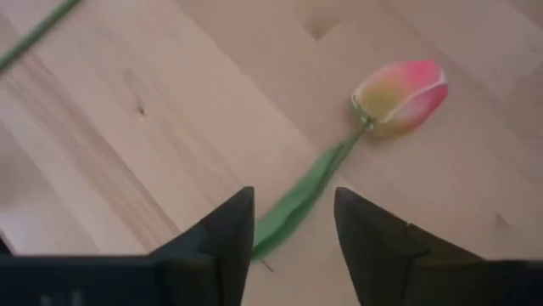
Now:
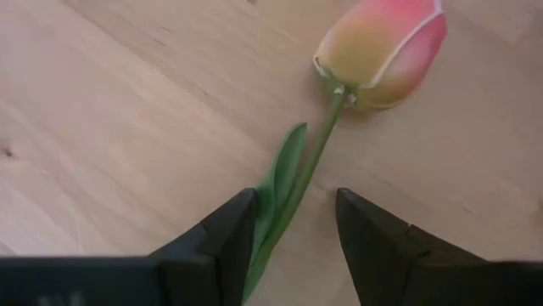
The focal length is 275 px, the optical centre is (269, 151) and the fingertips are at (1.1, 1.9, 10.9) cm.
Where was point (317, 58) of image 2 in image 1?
[354, 96]
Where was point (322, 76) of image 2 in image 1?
[355, 108]
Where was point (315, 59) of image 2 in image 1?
[352, 96]
